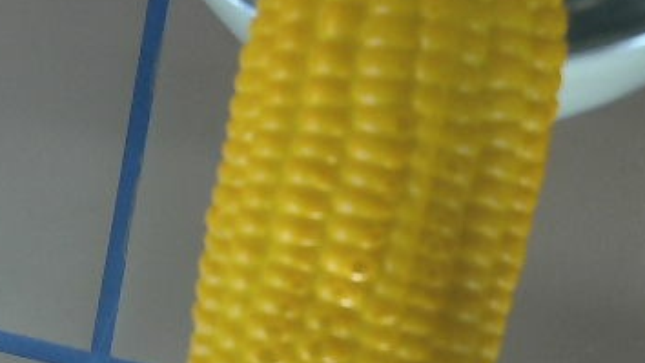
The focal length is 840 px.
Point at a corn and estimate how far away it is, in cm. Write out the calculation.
Position in the image: (378, 183)
Opposite edges: (205, 248), (508, 310)
Size in the image = √((508 - 205)² + (310 - 248)²) = 309 px
Physical size ≈ 4.9 cm
Depth = focal length · physical size / size in the image = 840 · 4.9 / 309 = 13.3 cm
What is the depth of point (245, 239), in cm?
13.4
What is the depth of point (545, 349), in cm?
34.2
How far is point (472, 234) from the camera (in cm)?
12.9
